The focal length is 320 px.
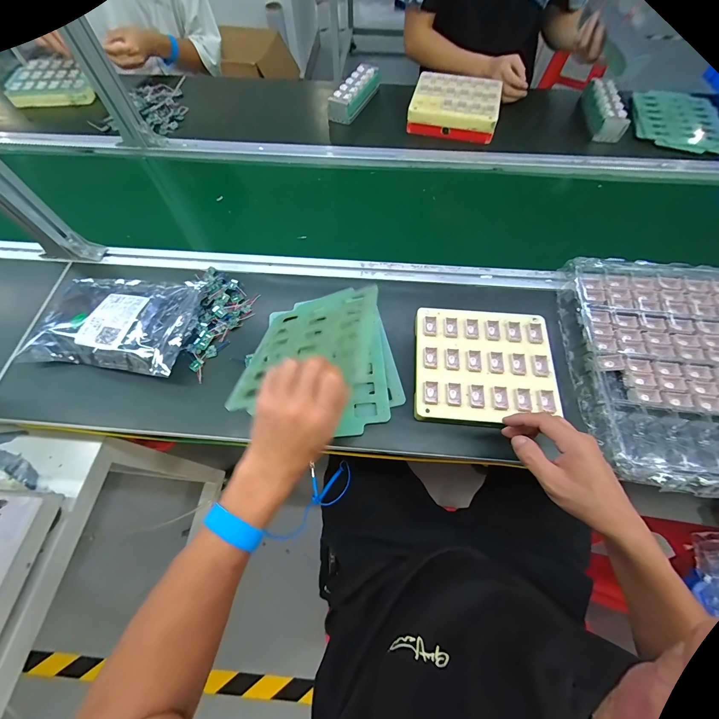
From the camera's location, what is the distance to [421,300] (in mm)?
558

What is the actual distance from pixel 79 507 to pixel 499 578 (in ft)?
2.046

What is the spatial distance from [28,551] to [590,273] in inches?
37.00

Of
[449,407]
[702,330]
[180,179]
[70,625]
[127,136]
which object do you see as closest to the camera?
[449,407]

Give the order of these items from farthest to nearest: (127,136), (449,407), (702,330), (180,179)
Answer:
(180,179) > (127,136) > (702,330) > (449,407)

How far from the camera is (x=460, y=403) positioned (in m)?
0.438

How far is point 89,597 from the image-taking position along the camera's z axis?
38.55 inches

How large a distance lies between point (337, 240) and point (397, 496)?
0.747 metres

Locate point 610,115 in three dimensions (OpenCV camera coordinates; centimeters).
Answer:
(56.4, -54.9, 70.8)

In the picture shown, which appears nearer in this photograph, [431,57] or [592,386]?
[592,386]

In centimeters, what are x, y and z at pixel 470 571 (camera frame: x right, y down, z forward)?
(13.3, 25.3, 37.6)

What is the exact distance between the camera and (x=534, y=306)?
547 millimetres

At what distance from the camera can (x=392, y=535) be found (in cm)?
48.2

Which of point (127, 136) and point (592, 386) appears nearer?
point (592, 386)

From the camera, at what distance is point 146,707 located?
0.727 feet

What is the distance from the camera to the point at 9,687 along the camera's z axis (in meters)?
0.429

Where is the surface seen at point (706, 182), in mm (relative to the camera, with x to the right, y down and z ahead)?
(791, -404, 718)

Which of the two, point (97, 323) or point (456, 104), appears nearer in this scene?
point (97, 323)

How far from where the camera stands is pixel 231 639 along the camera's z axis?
873 mm

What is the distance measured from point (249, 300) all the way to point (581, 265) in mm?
568

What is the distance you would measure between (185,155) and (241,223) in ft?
0.677

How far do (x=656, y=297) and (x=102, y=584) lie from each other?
161.4 cm

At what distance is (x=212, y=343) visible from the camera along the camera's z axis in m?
0.511
